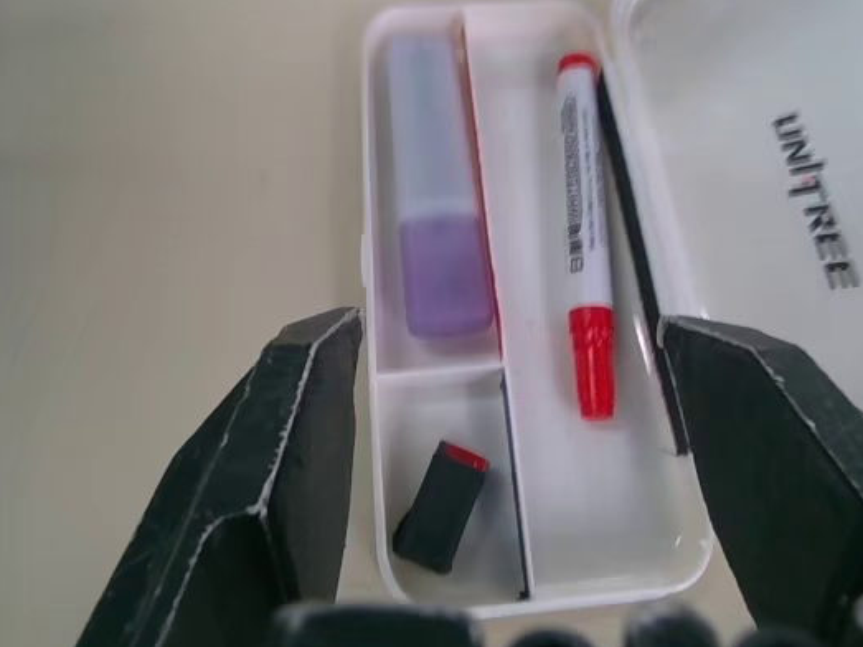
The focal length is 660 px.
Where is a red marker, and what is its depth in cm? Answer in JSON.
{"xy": [591, 319], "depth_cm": 19.7}
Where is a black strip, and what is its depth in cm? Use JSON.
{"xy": [609, 129], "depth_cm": 22.6}
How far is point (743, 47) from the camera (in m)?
0.20
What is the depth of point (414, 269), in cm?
20.2
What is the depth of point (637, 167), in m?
0.22
